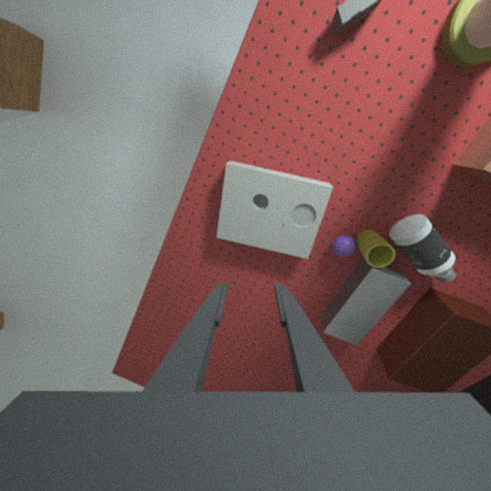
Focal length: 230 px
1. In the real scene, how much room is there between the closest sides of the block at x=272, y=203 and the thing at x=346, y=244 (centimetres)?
3.9
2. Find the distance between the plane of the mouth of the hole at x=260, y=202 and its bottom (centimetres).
1.7
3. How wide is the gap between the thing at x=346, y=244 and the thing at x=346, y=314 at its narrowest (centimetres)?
3.5
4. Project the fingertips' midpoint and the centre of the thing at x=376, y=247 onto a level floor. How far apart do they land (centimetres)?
21.0
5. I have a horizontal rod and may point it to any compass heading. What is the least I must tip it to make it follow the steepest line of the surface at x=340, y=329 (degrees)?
0
